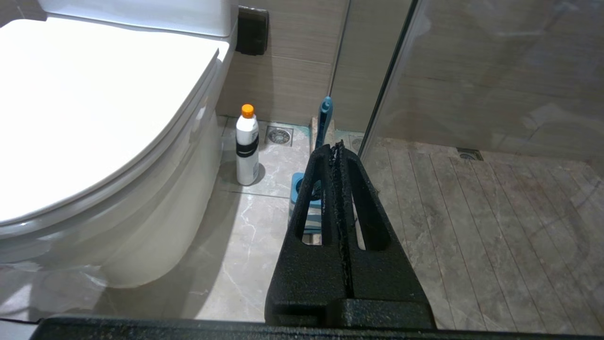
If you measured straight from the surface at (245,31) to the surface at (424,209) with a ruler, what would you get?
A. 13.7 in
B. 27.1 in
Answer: B.
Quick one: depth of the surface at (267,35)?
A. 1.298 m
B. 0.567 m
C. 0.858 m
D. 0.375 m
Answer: C.
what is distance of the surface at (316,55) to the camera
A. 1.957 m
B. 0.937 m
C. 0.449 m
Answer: B.
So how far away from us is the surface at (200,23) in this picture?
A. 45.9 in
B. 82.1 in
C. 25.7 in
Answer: C.
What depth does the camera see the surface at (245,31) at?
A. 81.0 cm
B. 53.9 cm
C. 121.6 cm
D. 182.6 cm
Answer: A.
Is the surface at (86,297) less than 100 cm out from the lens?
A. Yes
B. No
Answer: A.
